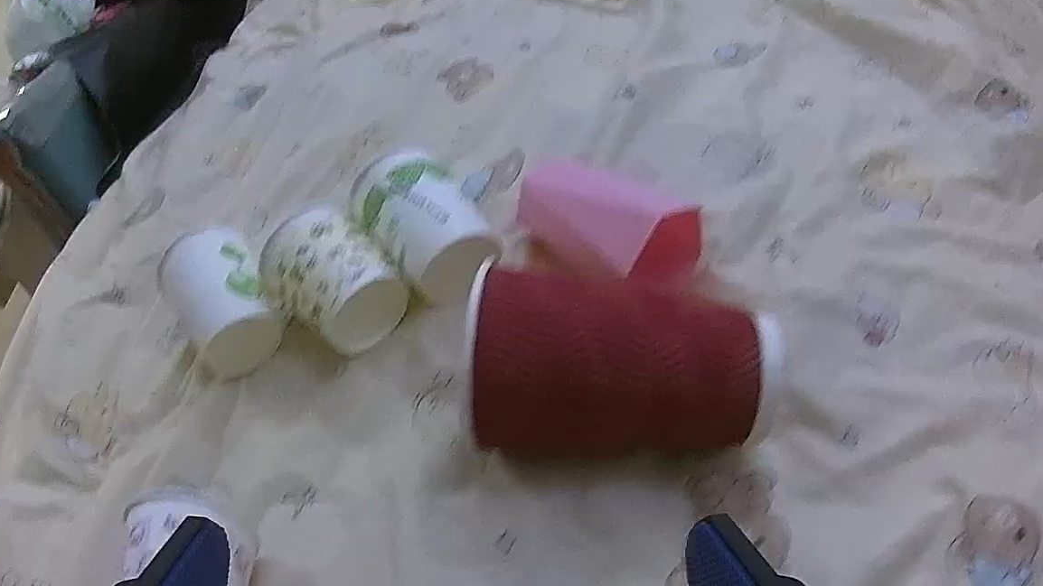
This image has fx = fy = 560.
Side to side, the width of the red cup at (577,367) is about 7cm.
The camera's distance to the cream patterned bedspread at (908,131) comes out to 29cm.
